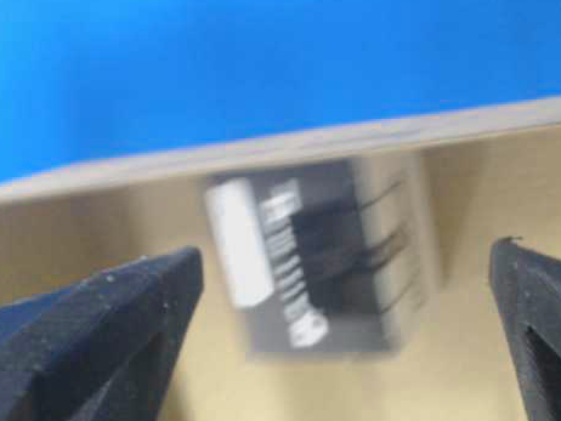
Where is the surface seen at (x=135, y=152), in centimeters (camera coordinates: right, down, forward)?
(-5.7, -2.3, 31.3)

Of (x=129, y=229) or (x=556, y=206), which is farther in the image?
(x=129, y=229)

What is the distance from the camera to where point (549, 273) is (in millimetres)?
127

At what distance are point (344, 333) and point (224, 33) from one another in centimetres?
11.8

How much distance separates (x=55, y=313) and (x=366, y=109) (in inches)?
7.07

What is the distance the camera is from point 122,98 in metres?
0.309

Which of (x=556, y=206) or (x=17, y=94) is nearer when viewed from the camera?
(x=556, y=206)

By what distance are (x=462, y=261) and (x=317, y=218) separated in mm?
68

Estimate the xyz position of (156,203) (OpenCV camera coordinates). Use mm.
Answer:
(-49, -3, 314)

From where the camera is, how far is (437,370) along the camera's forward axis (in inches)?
11.17

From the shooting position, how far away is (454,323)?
0.905ft

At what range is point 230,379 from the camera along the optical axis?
0.323 meters

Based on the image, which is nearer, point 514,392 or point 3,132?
point 514,392

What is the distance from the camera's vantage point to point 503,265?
0.150 m

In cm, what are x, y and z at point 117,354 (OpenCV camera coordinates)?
(-2.3, 2.1, 11.2)

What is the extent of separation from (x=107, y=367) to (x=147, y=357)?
29mm

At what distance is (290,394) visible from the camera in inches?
12.32

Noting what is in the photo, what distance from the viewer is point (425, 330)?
0.923ft

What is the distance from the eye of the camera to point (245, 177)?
0.768 feet

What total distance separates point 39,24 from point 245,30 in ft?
0.292

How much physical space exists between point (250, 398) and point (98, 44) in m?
0.152
